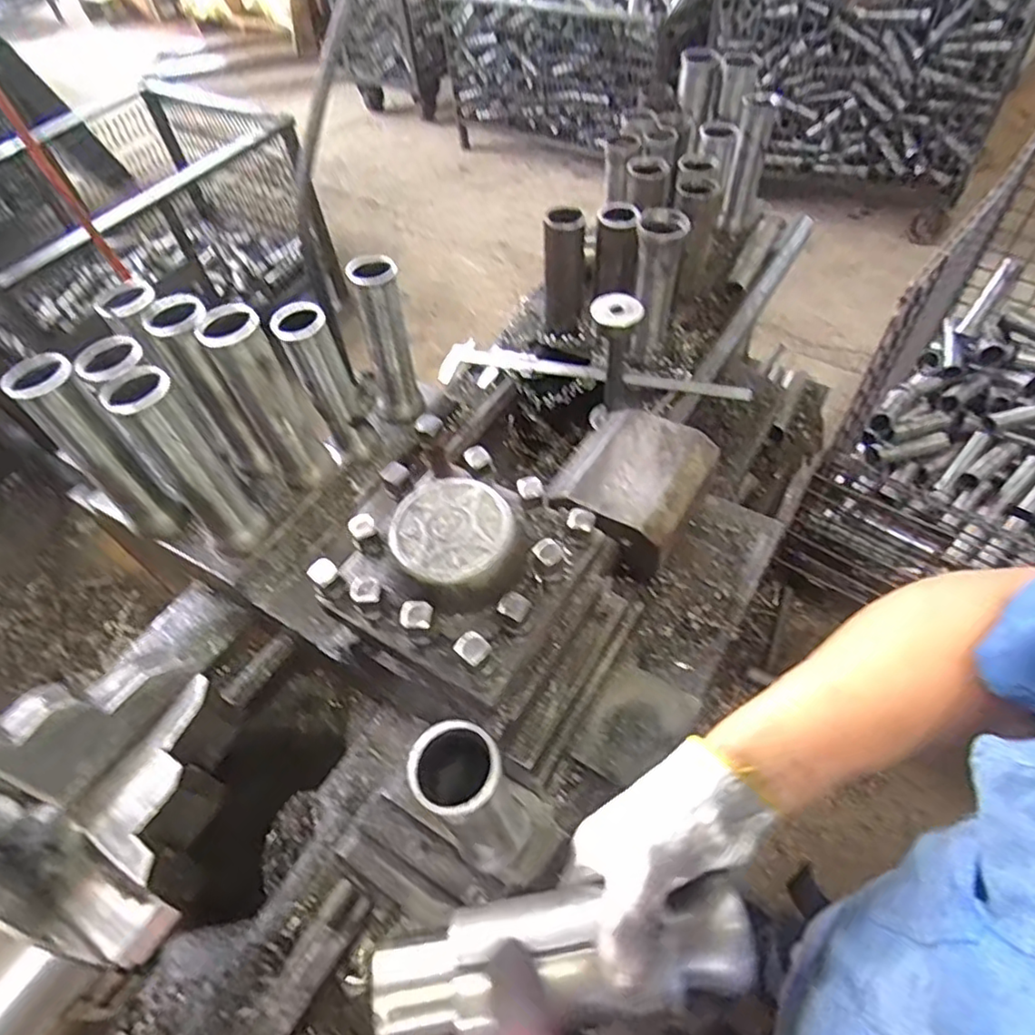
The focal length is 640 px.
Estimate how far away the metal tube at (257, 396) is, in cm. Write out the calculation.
Endpoints: (214, 308), (322, 479)
Actual size ≈ 19.1 cm
Size in the image = √((322 − 214)² + (479 − 308)²) = 202 px
Distance = focal length × actual size ÷ size in the image = 640 × 19.1 ÷ 202 = 60.5 cm
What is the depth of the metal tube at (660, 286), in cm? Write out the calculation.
Endpoints: (669, 208), (636, 362)
Actual size ≈ 20.0 cm
Size in the image = √((669 − 636)² + (362 − 208)²) = 157 px
Distance = focal length × actual size ÷ size in the image = 640 × 20.0 ÷ 157 = 81.5 cm
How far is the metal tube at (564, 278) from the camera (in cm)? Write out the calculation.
Endpoints: (564, 205), (564, 334)
Actual size ≈ 17.3 cm
Size in the image = 334 − 205 = 129 px
Distance = focal length × actual size ÷ size in the image = 640 × 17.3 ÷ 129 = 85.8 cm
